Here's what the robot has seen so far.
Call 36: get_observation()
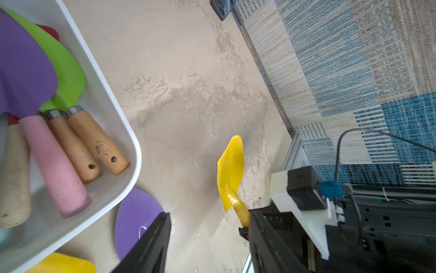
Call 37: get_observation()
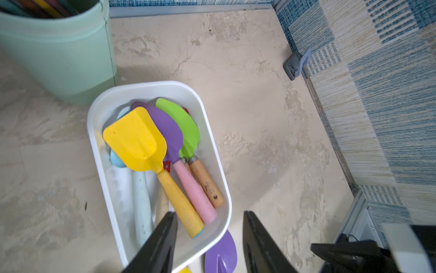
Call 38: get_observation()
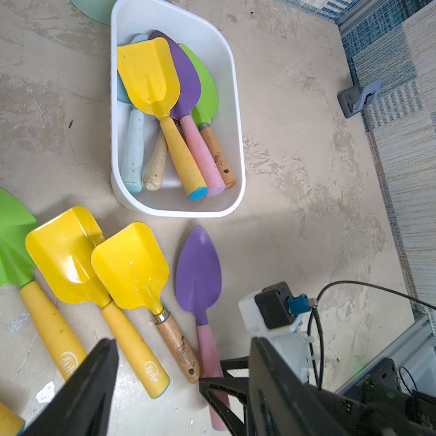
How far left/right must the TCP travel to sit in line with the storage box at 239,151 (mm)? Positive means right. +69
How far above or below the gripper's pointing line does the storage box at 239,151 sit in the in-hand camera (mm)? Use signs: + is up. +13
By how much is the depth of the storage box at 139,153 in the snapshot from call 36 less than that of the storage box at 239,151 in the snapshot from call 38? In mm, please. 130
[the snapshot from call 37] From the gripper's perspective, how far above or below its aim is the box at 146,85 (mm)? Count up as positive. +44
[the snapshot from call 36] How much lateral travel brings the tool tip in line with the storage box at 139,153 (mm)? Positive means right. -83
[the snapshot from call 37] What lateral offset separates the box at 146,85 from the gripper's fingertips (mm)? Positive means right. -95
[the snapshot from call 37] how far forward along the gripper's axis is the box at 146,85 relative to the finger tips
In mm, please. 167
